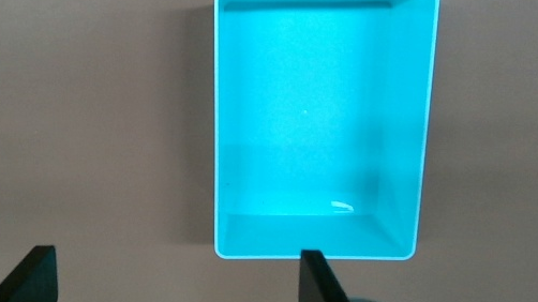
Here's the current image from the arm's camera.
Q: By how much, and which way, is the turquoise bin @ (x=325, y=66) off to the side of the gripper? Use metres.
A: 0.167 metres to the right
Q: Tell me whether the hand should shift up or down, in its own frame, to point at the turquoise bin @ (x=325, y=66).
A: up
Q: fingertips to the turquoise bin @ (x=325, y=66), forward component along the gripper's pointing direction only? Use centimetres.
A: 39.1 centimetres
